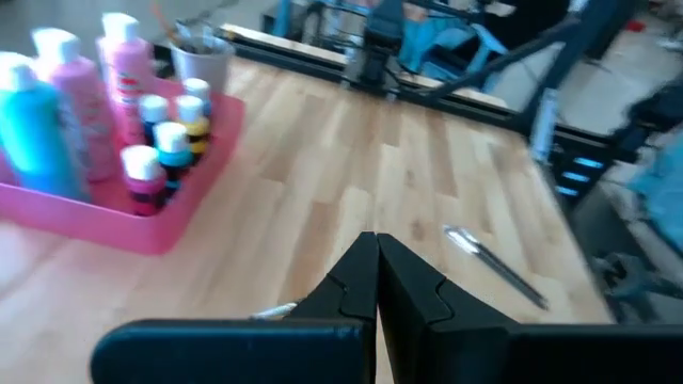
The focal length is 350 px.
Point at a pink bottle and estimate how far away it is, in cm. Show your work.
Pixel: (67, 69)
Edge pixels: (47, 28), (115, 172)
Size in pixels = √((115 − 47)² + (172 − 28)²) = 159 px
Real size ≈ 16.2 cm
Distance from the camera = focal length × real size ÷ size in pixels = 350 × 16.2 ÷ 159 = 35.7 cm
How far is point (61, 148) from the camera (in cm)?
32.5
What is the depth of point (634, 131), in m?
0.752
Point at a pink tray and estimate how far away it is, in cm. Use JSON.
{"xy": [102, 223], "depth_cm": 32.5}
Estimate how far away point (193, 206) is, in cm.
39.9
